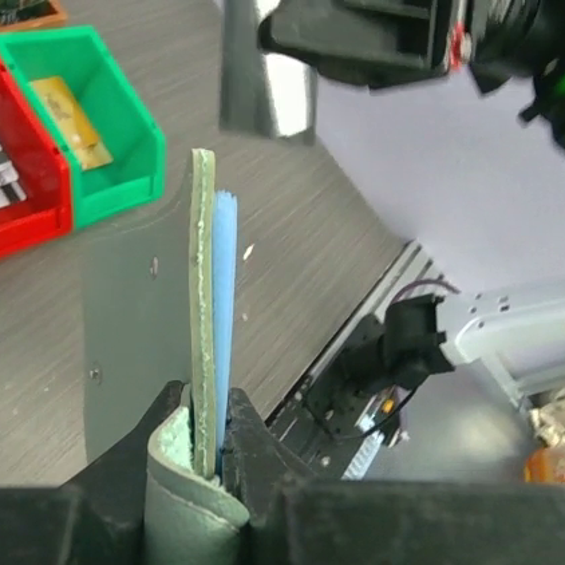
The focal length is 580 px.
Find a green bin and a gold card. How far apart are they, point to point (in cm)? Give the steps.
Green bin: at (66, 52), depth ≈ 58.4 cm
Gold card: at (94, 159), depth ≈ 61.6 cm
Difference across the image ≈ 10.3 cm
Depth difference = 61.6 − 58.4 = 3.2 cm
Distance = √(difference across the image² + depth difference²) = √(10.3² + 3.2²) = 10.8 cm
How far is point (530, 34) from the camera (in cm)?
30.5
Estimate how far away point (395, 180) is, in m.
0.877
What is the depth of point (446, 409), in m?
0.808
